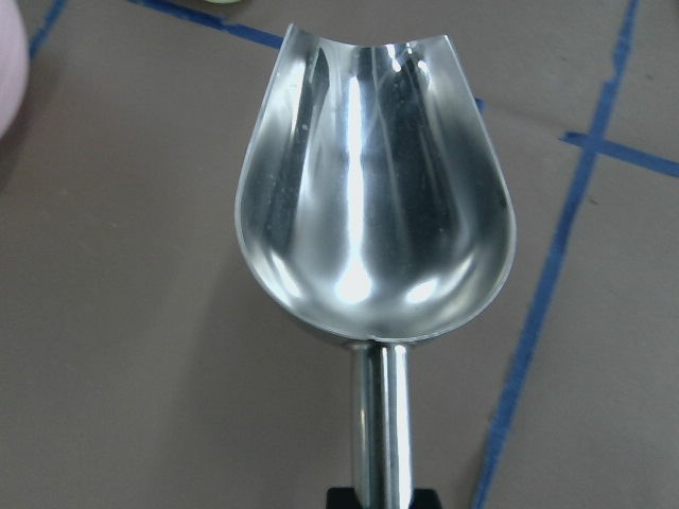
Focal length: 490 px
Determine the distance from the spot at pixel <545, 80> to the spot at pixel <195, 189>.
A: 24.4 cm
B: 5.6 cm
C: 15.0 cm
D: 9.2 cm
A
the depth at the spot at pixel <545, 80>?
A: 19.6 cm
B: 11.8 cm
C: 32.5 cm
C
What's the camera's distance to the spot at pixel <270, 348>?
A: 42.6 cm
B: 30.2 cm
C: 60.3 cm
B
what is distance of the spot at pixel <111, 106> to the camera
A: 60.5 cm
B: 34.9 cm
B
